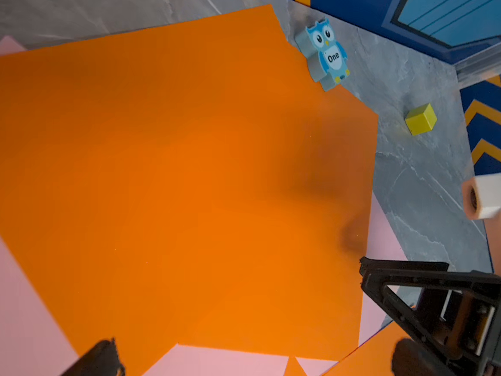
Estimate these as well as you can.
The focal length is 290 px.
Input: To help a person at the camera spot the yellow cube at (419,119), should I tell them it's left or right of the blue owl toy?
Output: right
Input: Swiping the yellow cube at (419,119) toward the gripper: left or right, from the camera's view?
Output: left
